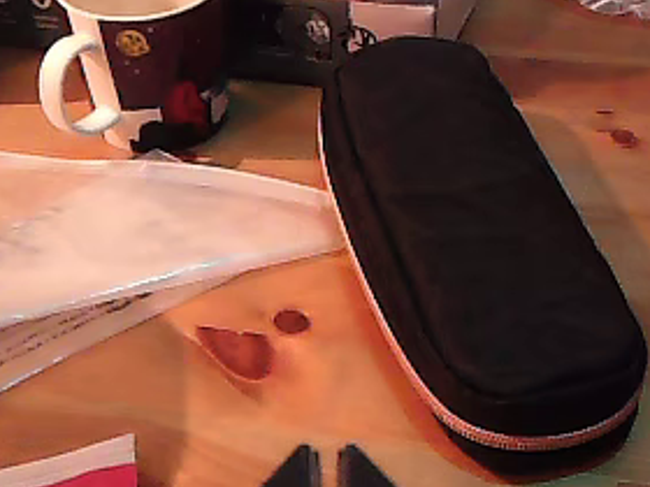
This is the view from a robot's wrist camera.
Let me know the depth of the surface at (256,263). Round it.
The surface at (256,263) sits about 0.46 m away.
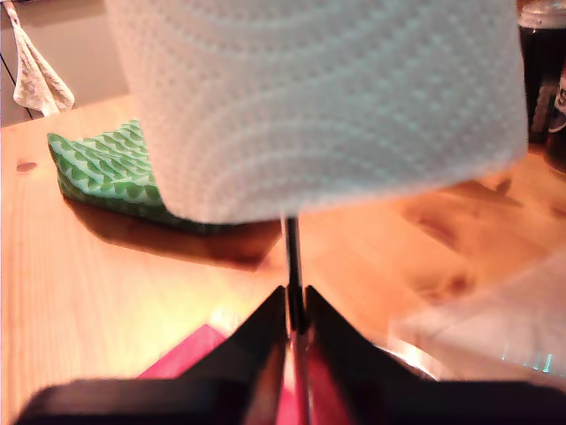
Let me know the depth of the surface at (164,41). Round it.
The surface at (164,41) sits about 0.07 m away.
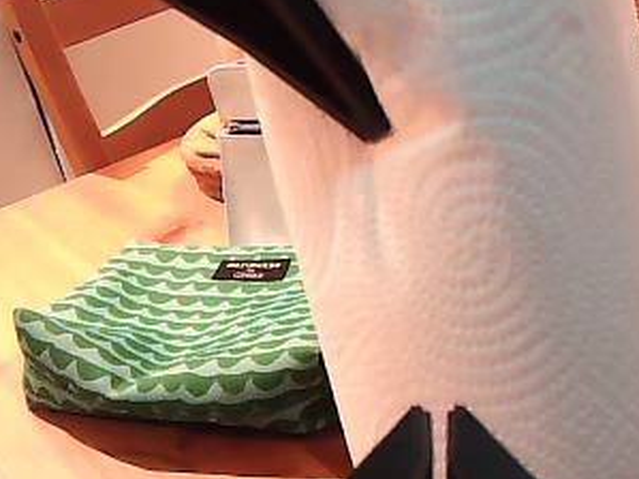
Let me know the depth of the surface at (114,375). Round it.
The surface at (114,375) sits about 0.54 m away.
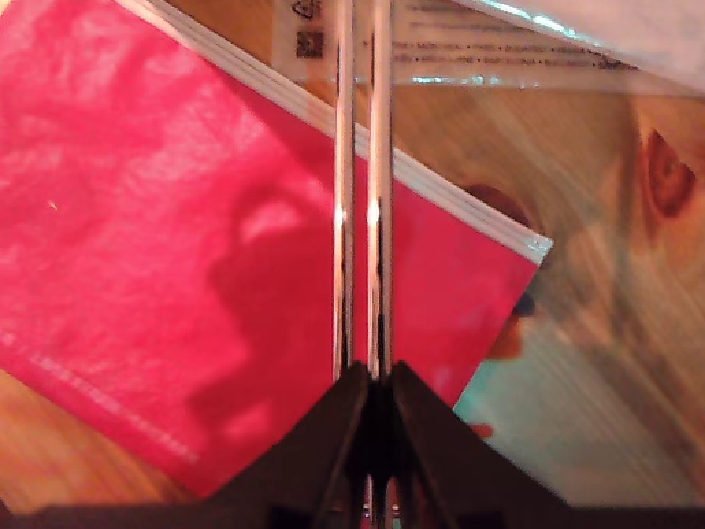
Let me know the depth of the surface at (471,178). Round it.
The surface at (471,178) sits about 0.28 m away.
